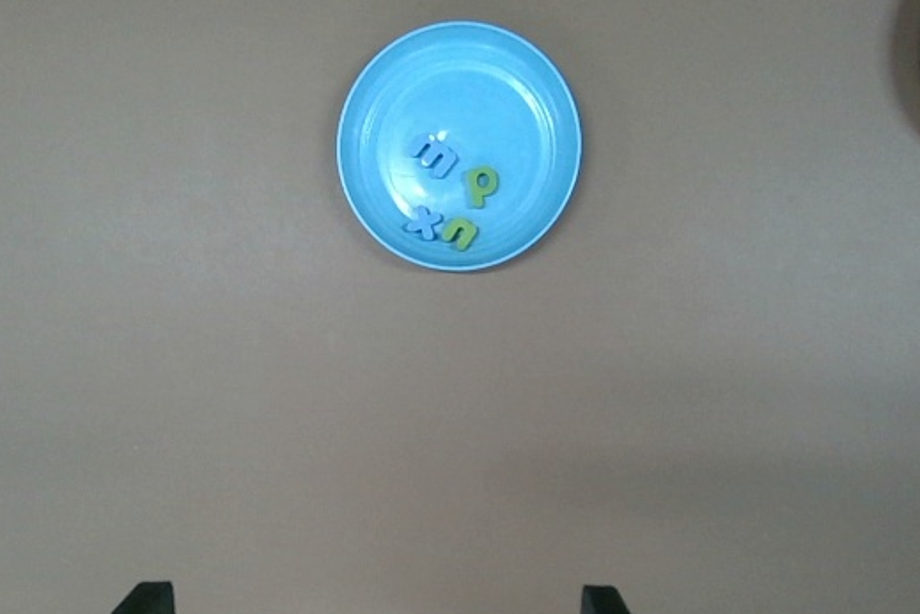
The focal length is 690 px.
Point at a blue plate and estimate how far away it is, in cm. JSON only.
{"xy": [460, 125], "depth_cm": 57.3}
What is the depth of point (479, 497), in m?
0.61
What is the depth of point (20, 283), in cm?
61.1
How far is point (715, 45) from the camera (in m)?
0.56
